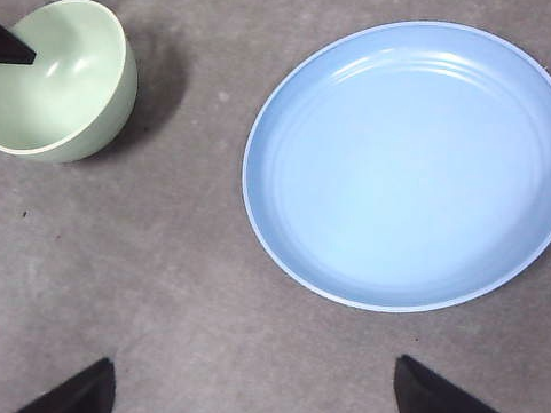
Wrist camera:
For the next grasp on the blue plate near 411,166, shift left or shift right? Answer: Right.
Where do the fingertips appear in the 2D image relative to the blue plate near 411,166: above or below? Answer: Below.
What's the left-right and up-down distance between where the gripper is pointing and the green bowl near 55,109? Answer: Left 16.5 cm, up 2.5 cm.
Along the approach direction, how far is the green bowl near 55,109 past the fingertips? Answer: 34.1 cm.
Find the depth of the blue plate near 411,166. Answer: 33.9 cm.
